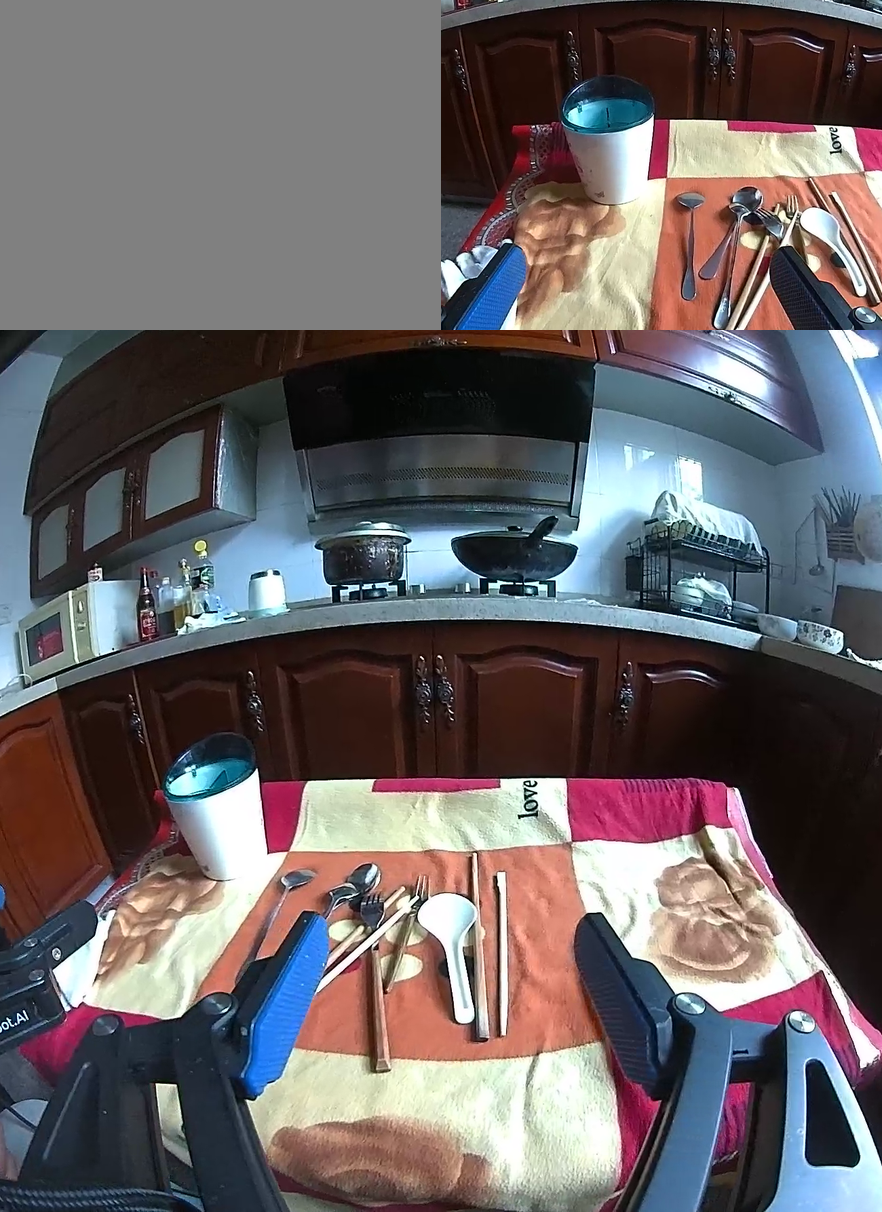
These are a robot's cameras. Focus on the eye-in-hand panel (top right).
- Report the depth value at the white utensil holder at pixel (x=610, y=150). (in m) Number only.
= 0.366
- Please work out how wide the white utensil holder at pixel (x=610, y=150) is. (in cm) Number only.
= 10.8
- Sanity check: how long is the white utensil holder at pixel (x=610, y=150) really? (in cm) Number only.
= 18.3
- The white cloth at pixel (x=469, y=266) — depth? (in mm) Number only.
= 309
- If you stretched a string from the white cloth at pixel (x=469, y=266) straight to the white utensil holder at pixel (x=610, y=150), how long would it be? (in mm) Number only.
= 221
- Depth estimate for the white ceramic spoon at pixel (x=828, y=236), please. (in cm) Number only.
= 33.9
